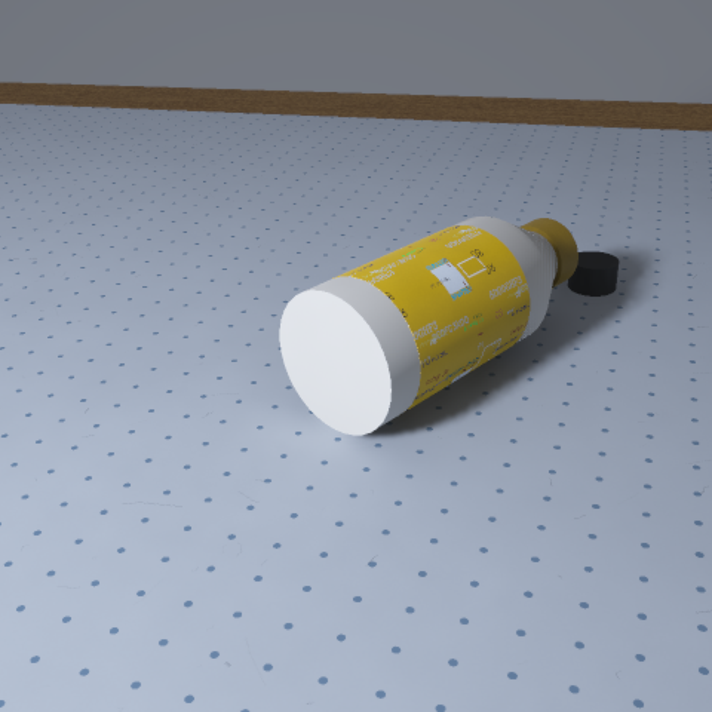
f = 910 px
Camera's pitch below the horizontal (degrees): 28
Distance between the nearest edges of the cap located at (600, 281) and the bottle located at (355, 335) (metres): 0.022
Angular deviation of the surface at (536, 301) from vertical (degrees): 3
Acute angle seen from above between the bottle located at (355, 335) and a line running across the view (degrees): 47
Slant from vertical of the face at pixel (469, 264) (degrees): 57
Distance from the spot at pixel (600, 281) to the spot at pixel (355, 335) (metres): 0.163
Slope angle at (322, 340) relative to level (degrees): 90
